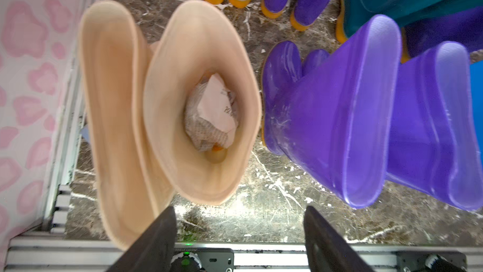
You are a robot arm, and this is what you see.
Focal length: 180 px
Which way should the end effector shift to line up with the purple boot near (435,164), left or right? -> right
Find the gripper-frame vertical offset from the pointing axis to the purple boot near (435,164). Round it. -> down: 4 centimetres
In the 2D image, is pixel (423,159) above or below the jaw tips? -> above
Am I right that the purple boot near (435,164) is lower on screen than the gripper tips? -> no
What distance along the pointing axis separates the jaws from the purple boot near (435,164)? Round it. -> approx. 8 centimetres
